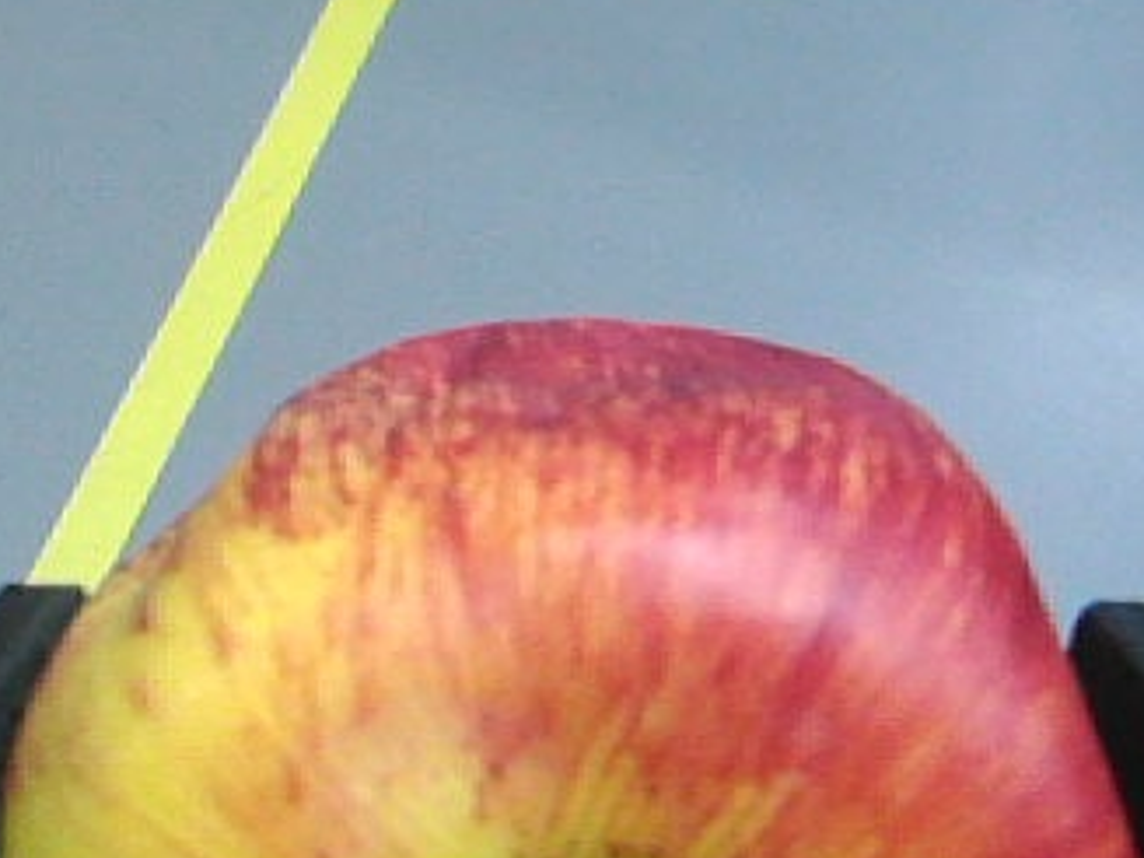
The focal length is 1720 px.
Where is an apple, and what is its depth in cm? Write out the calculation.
Position in the image: (575, 779)
Edge pixels: (15, 751), (1100, 751)
Apparent size = 1100 - 15 = 1085 px
True size ≈ 6.5 cm
Depth = focal length × true size / apparent size = 1720 × 6.5 / 1085 = 10.3 cm
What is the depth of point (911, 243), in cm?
133.7
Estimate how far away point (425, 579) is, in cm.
9.6
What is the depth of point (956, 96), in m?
1.406
